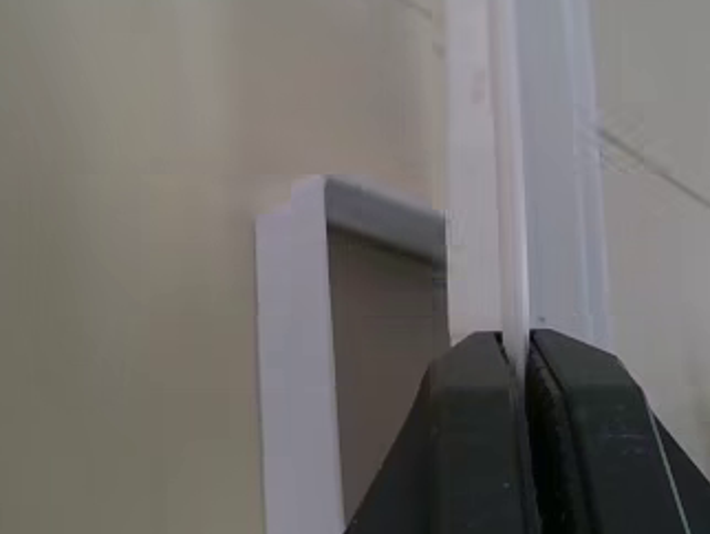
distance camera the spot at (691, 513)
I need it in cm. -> 6.6 centimetres.
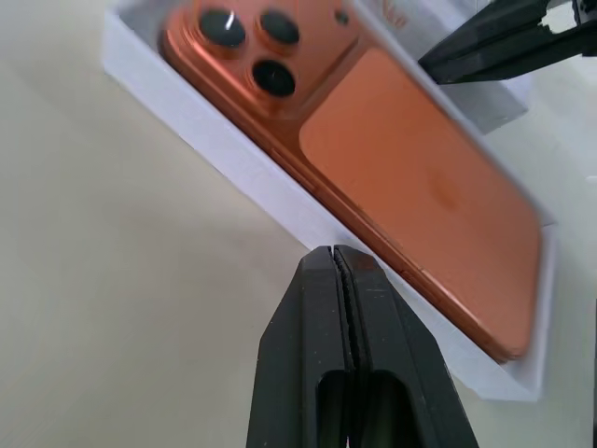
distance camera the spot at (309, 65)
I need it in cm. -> 11.1 centimetres.
